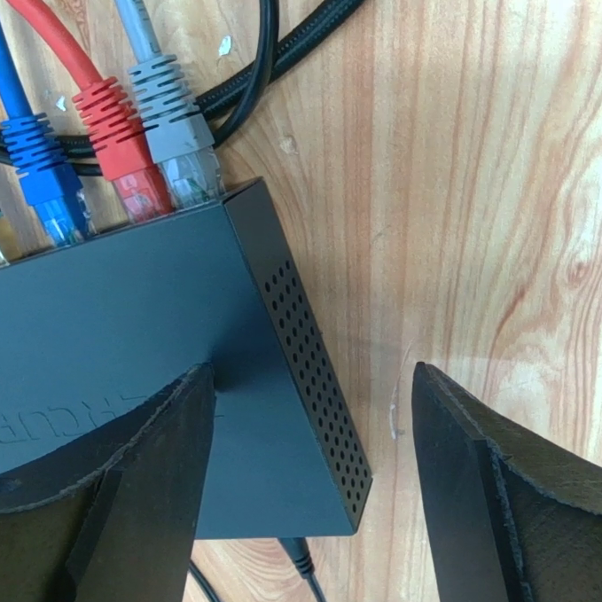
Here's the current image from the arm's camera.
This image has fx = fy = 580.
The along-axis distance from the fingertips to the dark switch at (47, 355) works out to 1.3 cm.
